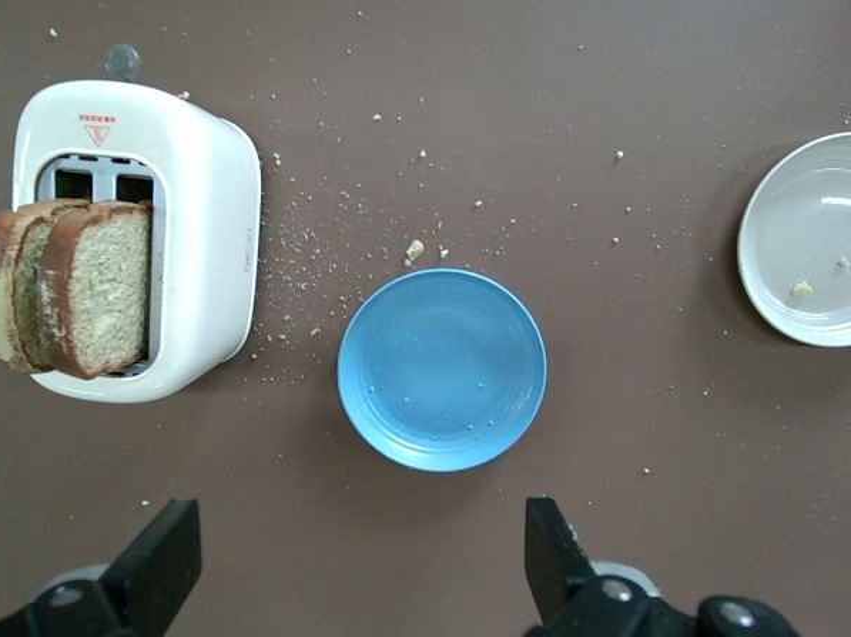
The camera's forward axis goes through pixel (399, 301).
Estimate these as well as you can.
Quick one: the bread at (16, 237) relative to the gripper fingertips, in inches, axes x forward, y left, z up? [5.5, 8.0, 3.8]
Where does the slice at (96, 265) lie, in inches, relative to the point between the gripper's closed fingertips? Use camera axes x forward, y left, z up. [6.4, 6.7, 3.3]
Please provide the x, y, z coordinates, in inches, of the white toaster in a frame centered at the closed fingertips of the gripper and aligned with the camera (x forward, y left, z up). [7.7, 7.4, 6.6]
